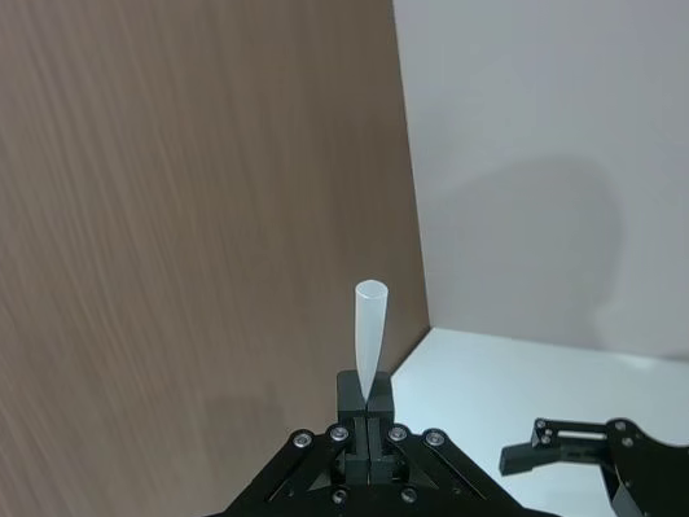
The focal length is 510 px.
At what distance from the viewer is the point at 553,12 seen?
530 millimetres

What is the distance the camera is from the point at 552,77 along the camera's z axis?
1.825 ft

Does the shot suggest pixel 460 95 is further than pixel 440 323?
No

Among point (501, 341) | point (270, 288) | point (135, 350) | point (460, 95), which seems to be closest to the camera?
point (135, 350)

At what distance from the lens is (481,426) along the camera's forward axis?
59.2 cm

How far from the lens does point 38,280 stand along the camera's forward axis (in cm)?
30.3

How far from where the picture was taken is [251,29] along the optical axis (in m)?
0.419

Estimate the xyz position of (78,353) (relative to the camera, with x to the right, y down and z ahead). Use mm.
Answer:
(-175, 62, 332)

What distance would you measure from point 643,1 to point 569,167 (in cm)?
17.4

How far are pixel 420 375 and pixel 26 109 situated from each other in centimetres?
56.7

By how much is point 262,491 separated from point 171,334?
0.292 m

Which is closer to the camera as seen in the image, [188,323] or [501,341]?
[188,323]

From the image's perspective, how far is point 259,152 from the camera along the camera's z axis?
0.451 m

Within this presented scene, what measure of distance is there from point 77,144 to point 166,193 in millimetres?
73

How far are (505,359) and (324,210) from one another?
0.337 m

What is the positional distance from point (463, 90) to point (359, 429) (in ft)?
1.798

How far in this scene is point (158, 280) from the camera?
0.379m

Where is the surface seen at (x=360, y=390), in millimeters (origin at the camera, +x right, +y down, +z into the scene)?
(5, 43, 166)

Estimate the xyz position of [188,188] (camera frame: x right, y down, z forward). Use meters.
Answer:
(-0.119, -0.053, 0.390)

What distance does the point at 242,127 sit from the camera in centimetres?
42.8

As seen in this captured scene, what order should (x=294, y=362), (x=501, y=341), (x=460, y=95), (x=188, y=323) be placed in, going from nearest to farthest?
(x=188, y=323), (x=294, y=362), (x=460, y=95), (x=501, y=341)

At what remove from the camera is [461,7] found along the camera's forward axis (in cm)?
58.1

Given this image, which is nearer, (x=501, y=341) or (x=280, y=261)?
(x=280, y=261)
